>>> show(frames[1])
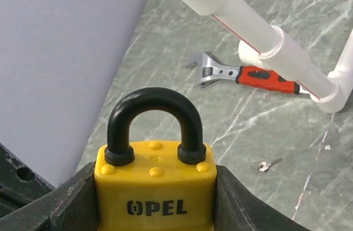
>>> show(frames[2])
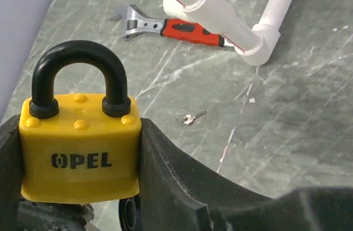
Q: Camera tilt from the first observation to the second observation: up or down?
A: down
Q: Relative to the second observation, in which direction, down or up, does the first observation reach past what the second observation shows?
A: up
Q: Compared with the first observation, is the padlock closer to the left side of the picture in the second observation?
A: yes
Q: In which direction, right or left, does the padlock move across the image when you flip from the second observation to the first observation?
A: right
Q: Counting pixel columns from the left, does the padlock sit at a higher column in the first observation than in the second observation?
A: yes
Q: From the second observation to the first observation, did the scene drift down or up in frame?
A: down
